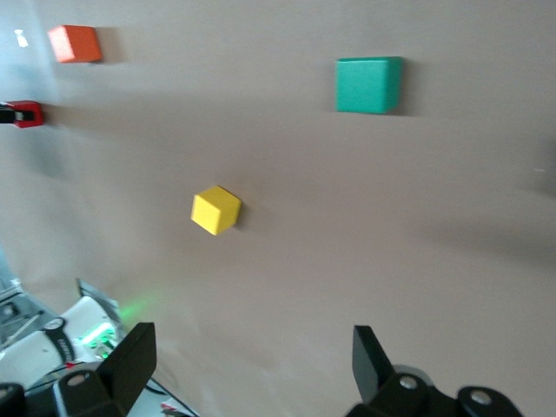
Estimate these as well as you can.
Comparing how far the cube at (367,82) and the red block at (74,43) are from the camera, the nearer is the cube.
